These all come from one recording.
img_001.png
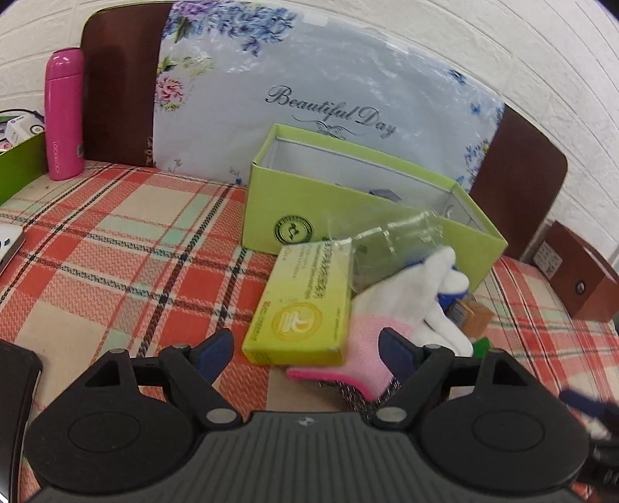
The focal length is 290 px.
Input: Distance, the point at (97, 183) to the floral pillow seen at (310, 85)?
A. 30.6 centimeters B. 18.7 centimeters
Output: A
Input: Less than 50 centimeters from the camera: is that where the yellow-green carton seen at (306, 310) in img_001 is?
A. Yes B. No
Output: A
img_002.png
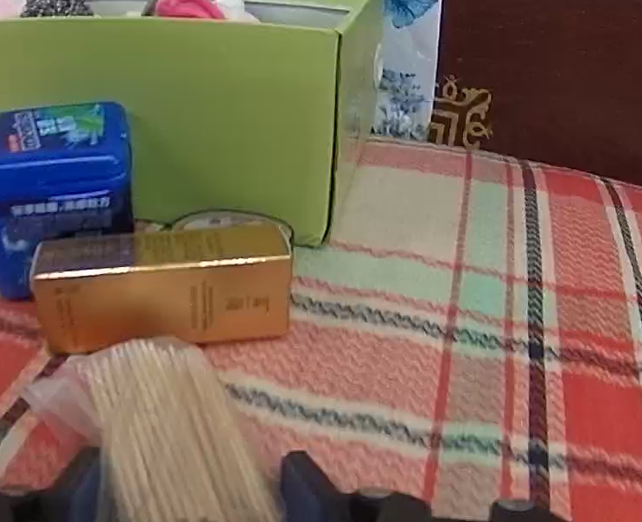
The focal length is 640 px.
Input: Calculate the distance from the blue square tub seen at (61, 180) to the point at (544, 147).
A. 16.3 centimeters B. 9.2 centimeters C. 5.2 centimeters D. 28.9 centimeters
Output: D
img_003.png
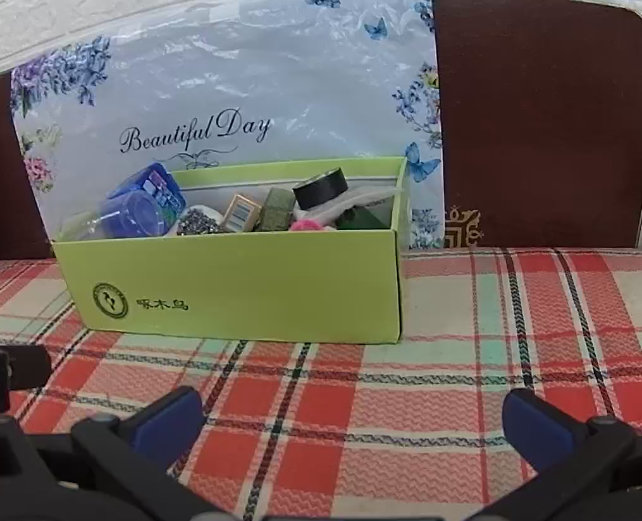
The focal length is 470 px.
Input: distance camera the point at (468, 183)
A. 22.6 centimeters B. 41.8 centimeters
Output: B
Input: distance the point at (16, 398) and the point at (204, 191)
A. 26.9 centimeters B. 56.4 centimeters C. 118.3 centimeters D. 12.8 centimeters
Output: A
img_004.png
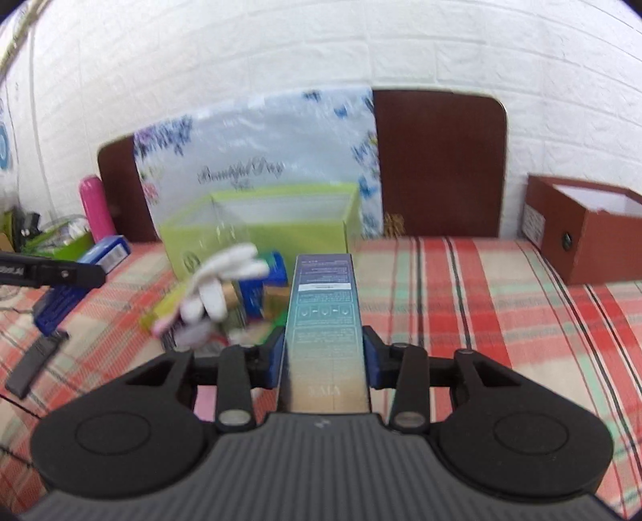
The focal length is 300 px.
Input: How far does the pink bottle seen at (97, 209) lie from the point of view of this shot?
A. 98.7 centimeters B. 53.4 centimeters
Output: B
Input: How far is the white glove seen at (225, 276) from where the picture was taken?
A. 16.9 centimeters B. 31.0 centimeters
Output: B
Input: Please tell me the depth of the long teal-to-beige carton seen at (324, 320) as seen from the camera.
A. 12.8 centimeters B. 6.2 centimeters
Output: A
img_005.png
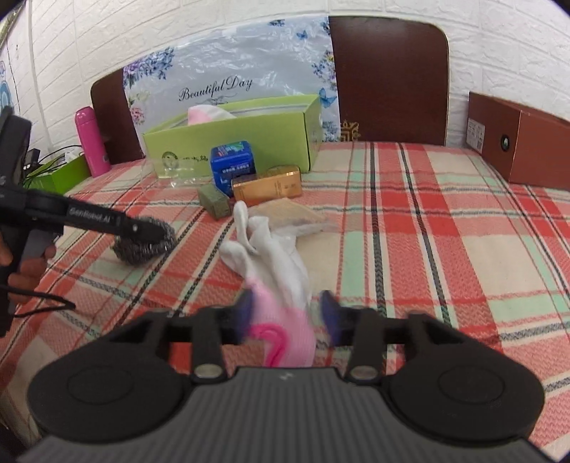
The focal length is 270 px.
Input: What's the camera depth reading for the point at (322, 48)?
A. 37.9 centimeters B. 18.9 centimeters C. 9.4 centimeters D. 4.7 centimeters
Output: A
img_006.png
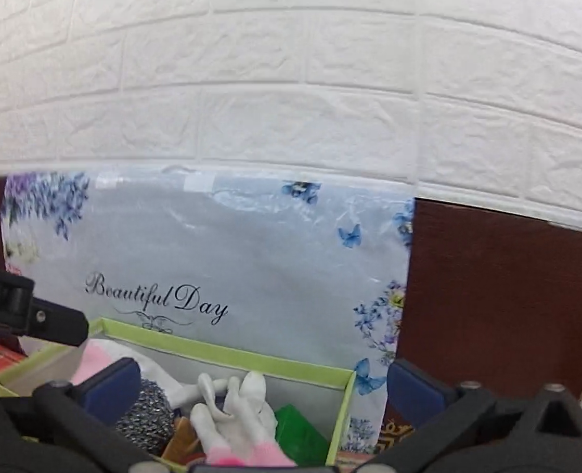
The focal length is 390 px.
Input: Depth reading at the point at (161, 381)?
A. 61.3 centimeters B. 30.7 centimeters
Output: B
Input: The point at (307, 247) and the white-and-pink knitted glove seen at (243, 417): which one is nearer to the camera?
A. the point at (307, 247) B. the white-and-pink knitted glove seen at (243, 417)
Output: B
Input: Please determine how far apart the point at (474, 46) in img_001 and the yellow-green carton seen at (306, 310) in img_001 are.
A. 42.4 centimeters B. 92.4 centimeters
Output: A
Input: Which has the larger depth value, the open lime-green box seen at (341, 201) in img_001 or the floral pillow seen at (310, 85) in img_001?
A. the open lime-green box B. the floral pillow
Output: B
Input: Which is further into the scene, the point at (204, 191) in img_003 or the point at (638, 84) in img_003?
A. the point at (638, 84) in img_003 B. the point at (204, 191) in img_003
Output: B
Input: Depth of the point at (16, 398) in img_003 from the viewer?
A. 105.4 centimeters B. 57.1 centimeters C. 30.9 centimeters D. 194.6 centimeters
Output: C
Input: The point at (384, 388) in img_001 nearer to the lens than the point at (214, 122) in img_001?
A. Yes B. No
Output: A
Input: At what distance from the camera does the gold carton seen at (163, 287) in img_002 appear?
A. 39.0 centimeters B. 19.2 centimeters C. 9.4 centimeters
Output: B
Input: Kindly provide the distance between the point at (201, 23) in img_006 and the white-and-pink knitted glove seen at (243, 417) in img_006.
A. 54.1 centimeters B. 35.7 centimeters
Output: B
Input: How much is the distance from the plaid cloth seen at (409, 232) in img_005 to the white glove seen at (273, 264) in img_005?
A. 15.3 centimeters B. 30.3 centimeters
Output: A
